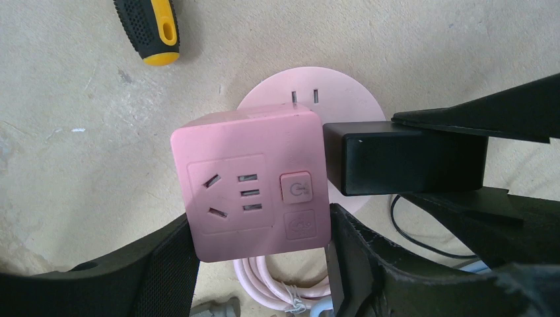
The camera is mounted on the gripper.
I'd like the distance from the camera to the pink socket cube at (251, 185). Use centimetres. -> 10.8 cm
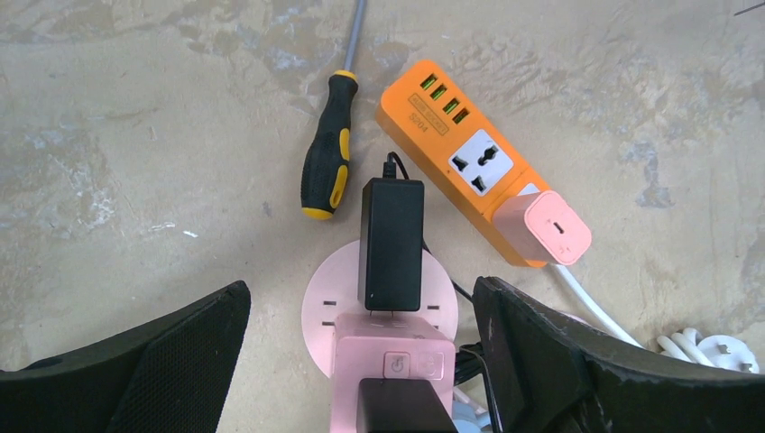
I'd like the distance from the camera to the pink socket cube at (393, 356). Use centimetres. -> 18.4 cm
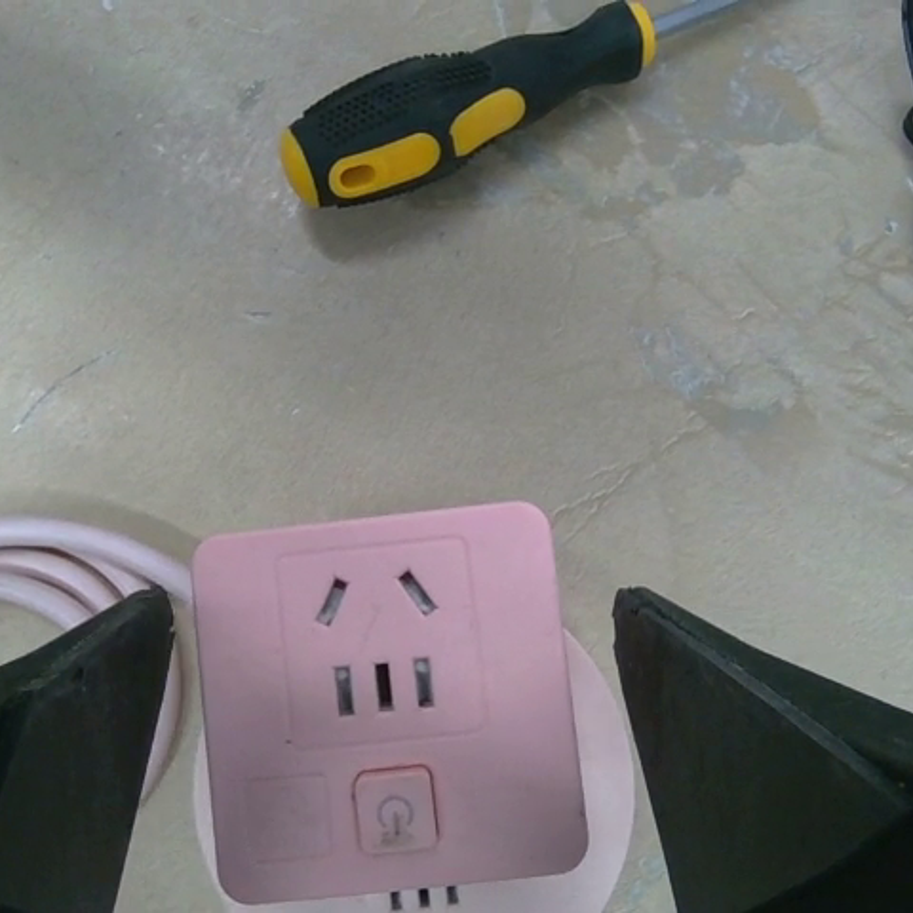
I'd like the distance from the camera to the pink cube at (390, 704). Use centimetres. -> 13.0 cm
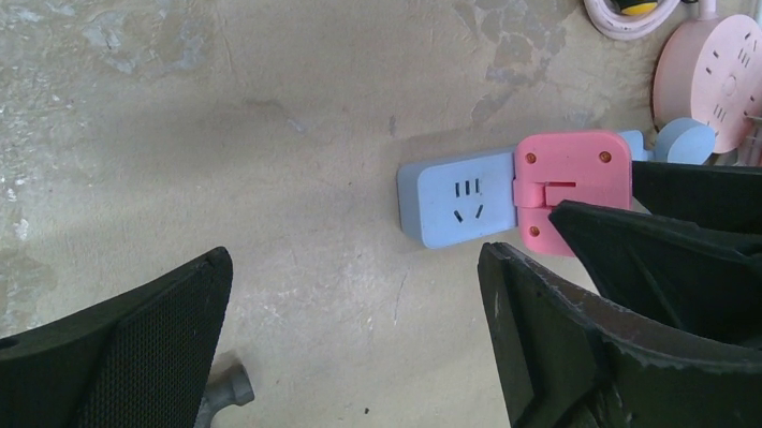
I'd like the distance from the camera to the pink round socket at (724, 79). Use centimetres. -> 32.7 cm
